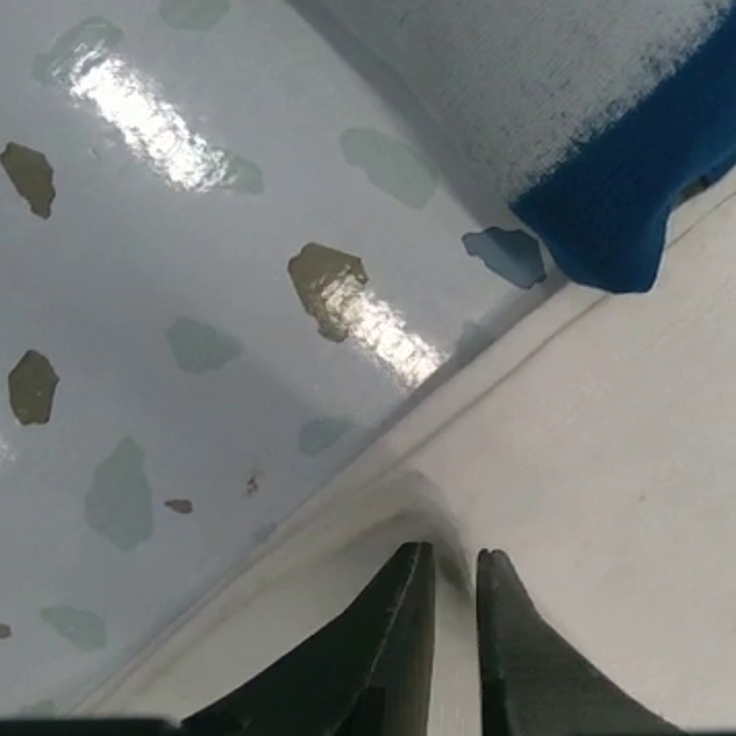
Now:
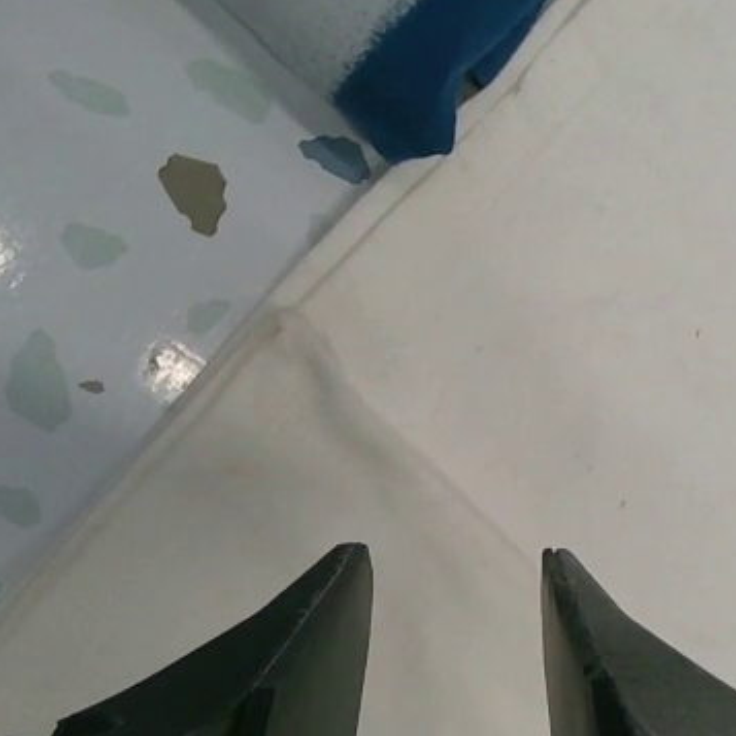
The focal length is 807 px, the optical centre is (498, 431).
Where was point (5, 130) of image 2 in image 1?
[119, 207]
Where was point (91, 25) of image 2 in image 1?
[235, 84]
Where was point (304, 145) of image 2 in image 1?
[468, 238]
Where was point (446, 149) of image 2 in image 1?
[643, 288]
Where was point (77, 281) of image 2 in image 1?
[178, 386]
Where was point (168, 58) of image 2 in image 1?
[320, 126]
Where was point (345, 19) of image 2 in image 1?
[537, 121]
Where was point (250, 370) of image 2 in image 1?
[362, 501]
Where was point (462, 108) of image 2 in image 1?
[677, 212]
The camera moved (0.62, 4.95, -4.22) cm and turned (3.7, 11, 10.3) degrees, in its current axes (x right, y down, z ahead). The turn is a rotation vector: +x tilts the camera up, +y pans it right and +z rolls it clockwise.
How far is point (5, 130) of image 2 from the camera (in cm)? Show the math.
In image 1: (119, 207)
Lens distortion: too large to triangulate
Depth by eye ≈ 17.5 cm
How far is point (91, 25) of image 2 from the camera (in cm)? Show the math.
In image 1: (235, 84)
Lens distortion: small
With the camera's turn undone = (235, 84) rotated by (-3.7, -11, -10.3) degrees = (0, 185)
Parallax in y = 185 − 25 = 160 px
Pixels from centre = 185 − 431 = -246 px
Depth = (focal length × move down − pixels from centre × move ahead) / parallax = (807 × 4.95 − (-246) × (-4.22)) / 160 = (3994.65 − 1038.12) / 160 = 2956.53 / 160 = 18.5 cm
